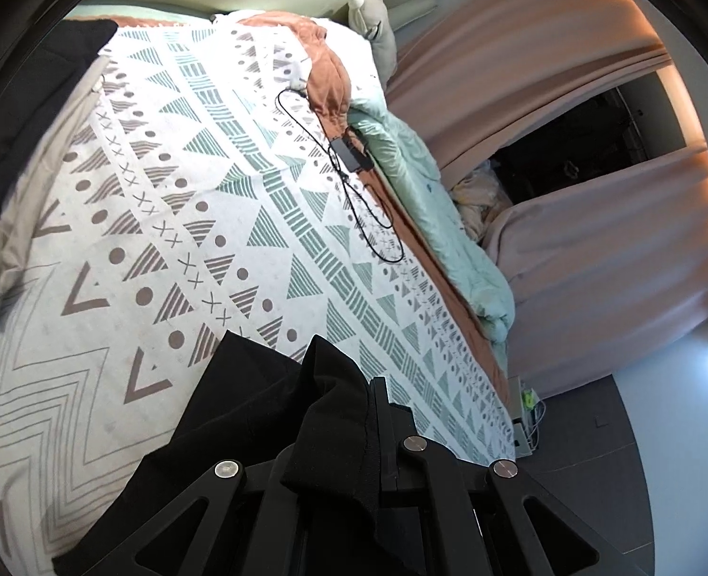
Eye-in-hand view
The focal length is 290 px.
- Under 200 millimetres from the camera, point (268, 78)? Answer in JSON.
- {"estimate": false}
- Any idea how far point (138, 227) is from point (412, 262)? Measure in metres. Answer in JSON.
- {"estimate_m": 0.59}
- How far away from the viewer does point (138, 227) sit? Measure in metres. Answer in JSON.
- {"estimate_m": 0.21}
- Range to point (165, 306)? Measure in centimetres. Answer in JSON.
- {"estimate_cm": 21}
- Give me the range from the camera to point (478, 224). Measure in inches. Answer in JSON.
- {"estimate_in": 53}
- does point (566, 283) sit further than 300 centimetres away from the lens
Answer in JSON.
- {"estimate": false}
